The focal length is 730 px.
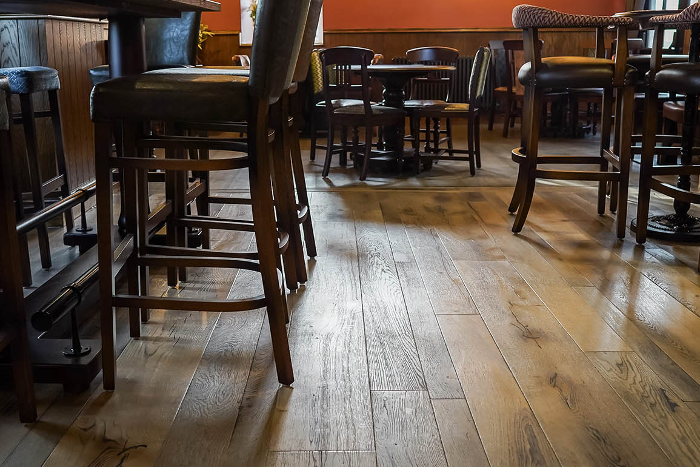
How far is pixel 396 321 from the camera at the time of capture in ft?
7.37

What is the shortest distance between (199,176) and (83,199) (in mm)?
1125

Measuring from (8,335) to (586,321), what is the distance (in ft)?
5.27

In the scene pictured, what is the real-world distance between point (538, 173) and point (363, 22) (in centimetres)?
607

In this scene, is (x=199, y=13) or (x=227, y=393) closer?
(x=227, y=393)

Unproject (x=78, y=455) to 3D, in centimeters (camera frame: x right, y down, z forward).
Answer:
(-55, 45, 149)

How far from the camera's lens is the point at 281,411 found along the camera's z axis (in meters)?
1.68

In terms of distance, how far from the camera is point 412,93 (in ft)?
28.0

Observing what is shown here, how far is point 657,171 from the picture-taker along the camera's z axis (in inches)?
114

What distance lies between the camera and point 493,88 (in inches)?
301

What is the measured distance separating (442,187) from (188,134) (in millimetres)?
1876

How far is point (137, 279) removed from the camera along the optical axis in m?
2.05

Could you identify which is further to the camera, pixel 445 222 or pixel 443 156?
pixel 443 156

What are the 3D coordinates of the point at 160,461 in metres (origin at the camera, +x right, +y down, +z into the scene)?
(-0.38, 0.45, 1.46)

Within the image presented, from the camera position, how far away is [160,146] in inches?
70.1

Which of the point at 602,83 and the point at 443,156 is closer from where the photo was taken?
the point at 602,83

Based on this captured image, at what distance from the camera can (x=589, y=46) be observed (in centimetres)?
861

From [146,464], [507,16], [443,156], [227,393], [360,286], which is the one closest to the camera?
[146,464]

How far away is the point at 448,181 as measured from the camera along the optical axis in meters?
4.79

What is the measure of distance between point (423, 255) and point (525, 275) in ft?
1.46

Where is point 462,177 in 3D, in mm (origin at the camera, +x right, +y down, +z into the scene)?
(757, -380, 4925)

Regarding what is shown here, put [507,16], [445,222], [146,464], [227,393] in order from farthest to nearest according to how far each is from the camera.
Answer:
[507,16] > [445,222] > [227,393] > [146,464]

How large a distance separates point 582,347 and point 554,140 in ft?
17.1
